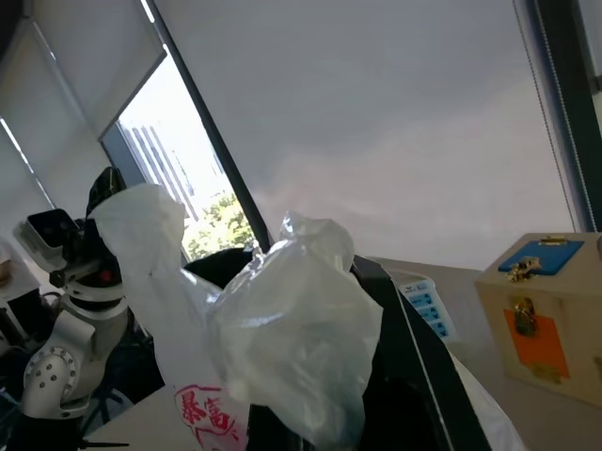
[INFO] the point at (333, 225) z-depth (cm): 8
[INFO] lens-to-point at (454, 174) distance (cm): 74
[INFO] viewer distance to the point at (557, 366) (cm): 35
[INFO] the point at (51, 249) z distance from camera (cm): 29
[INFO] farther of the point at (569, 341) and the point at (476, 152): point at (476, 152)
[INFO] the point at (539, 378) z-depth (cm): 38
